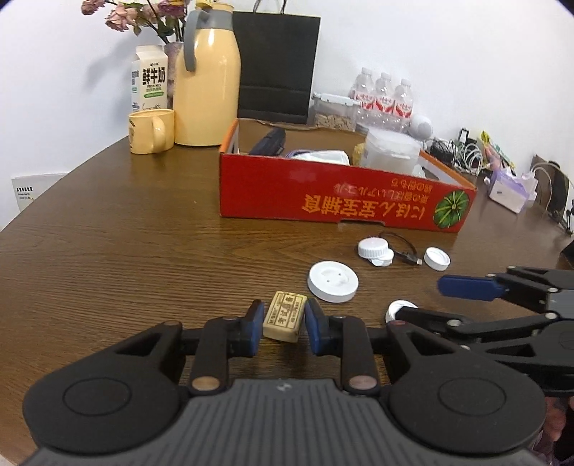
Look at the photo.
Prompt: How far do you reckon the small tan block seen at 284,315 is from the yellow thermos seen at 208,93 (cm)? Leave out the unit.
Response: 46.1

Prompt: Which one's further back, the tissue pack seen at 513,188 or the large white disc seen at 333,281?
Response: tissue pack

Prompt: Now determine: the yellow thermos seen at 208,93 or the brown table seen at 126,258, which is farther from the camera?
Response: yellow thermos

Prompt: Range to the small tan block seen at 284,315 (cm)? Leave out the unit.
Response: 14.6

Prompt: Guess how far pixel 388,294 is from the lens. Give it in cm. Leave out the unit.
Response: 21.1

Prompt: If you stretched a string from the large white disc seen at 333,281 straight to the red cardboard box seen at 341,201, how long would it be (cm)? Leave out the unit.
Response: 10.7

